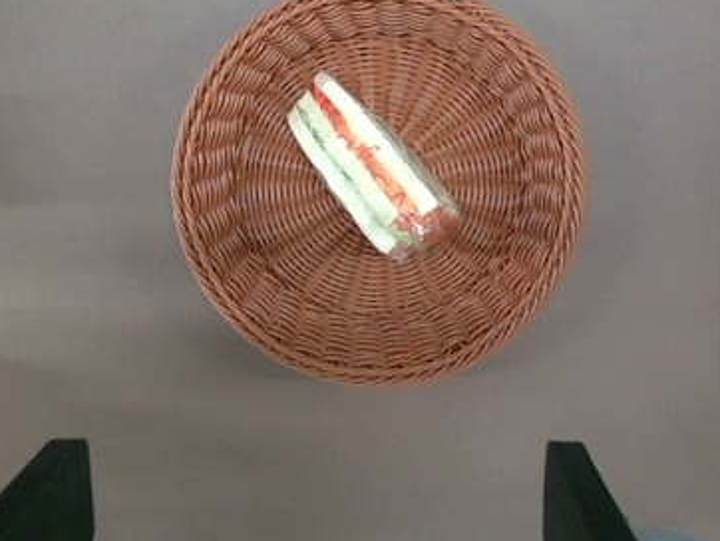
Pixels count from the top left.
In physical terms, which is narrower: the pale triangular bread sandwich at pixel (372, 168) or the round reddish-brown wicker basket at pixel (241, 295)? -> the pale triangular bread sandwich
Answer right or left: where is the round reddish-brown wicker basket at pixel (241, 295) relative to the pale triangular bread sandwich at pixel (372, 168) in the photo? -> left
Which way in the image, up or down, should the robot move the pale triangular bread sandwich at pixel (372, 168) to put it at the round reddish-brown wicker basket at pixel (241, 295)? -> down
